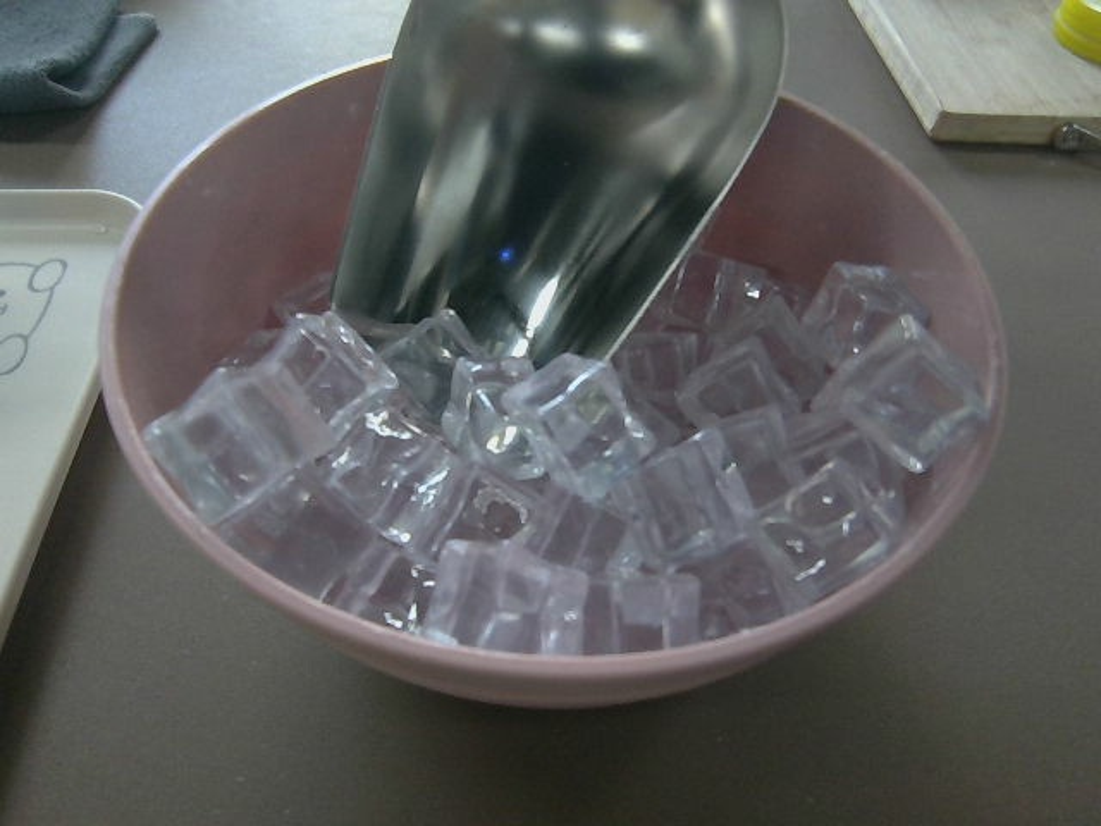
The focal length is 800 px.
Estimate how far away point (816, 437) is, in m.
0.18
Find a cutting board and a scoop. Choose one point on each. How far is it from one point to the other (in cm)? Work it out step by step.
Cutting board: at (981, 67), depth: about 41.0 cm
Scoop: at (559, 141), depth: about 20.4 cm
Gap across the image: about 24.5 cm
Depth gap = 41.0 - 20.4 = 20.6 cm
Straight-line distance = sqrt(gap across the image^2 + depth gap^2) = sqrt(24.5^2 + 20.6^2) = 32.0 cm
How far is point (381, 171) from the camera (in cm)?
21.4
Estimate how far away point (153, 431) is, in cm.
17.8
